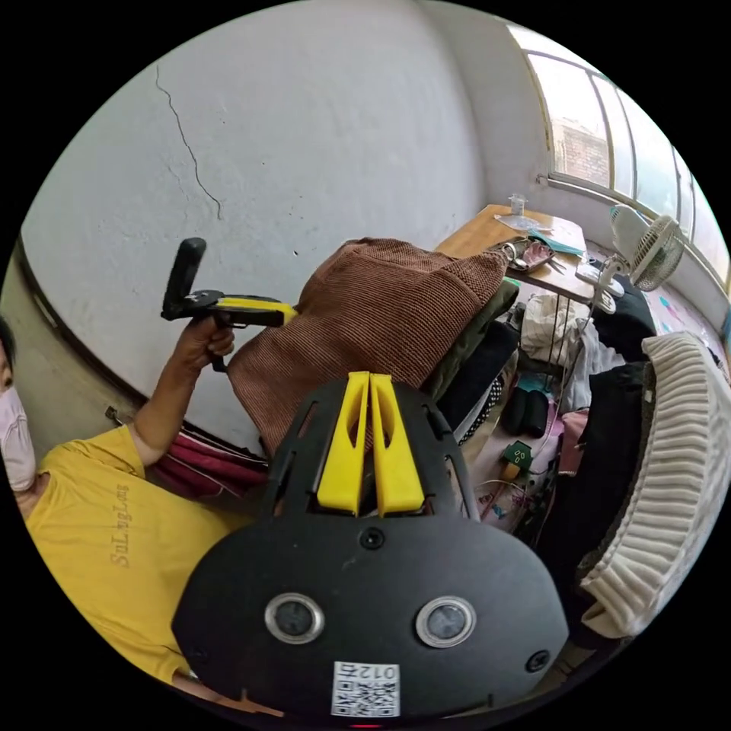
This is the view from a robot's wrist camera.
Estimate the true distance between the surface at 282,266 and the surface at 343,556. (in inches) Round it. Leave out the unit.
25
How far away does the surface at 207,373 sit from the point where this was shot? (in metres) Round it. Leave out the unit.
0.49
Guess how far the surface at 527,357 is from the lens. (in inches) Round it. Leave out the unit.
26
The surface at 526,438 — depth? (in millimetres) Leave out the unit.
538
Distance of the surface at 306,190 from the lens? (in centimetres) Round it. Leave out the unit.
46
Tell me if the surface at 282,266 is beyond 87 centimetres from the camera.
No.
